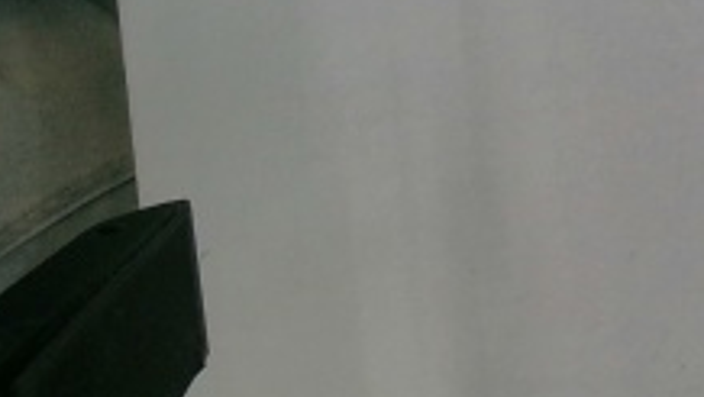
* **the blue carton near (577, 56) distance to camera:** no blue carton in view
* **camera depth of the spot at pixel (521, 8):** 242 millimeters
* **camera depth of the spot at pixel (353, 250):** 245 millimeters
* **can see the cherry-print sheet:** no
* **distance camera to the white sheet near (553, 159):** 238 millimeters
